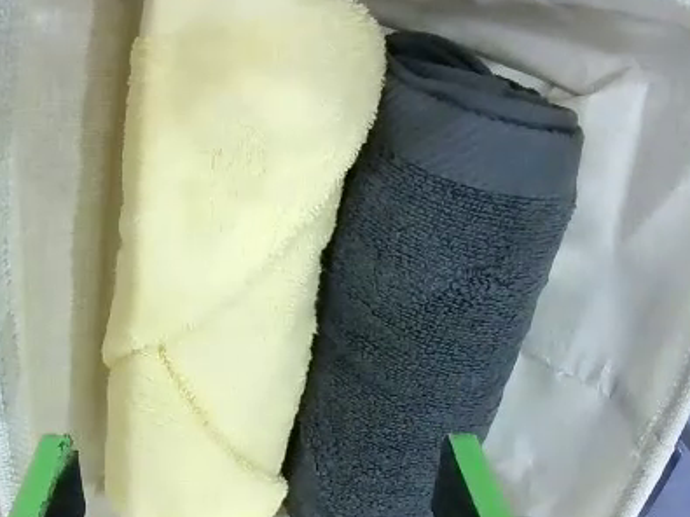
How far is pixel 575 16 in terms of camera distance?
20.8 cm

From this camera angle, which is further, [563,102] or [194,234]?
[563,102]

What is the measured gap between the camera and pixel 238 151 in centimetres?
17.7

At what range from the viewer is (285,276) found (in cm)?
19.6

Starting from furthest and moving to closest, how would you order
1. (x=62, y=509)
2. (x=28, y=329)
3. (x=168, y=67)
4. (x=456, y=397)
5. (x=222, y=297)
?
(x=456, y=397), (x=222, y=297), (x=168, y=67), (x=28, y=329), (x=62, y=509)

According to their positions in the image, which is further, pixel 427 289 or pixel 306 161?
pixel 427 289

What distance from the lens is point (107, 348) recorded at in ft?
0.67

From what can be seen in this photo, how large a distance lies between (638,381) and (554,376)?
5.2cm

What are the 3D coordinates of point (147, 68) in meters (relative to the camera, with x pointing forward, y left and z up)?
(0.173, 0.056, 0.056)

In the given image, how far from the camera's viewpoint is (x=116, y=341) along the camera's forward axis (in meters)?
0.20

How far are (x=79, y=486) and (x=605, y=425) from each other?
0.660ft

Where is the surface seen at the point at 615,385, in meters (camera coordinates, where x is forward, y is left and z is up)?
(0.234, -0.109, -0.048)

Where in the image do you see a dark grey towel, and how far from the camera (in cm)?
[441,323], 20.7 cm

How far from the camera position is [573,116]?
0.660 ft

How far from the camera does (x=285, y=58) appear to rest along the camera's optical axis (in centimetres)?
16.8

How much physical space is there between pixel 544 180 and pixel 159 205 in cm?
11.8

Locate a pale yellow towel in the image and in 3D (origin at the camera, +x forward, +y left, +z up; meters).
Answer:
(233,219), at (0.183, 0.032, 0.012)

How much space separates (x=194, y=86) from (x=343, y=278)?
8.1cm

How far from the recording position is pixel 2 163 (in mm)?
120
